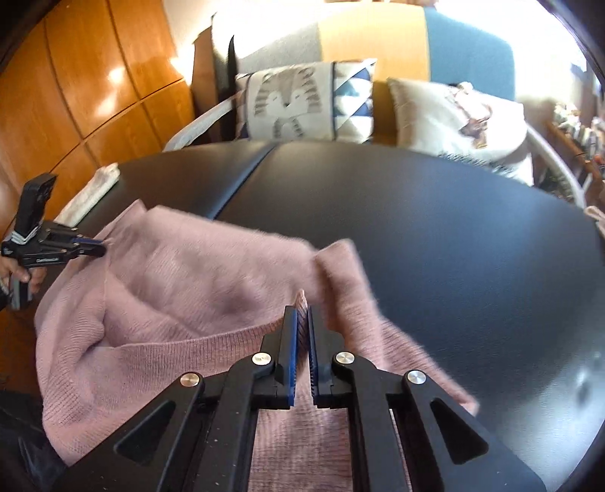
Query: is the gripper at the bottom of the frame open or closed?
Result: It's nearly closed, with just a narrow gap between the fingertips.
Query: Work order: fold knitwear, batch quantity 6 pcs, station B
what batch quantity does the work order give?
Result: 6 pcs
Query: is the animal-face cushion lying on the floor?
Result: no, it's on the chair
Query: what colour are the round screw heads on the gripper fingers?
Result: silver
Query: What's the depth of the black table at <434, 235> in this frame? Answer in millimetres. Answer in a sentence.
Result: It's roughly 212 mm from the lens.
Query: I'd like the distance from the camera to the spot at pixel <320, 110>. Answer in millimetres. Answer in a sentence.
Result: I'd estimate 645 mm.
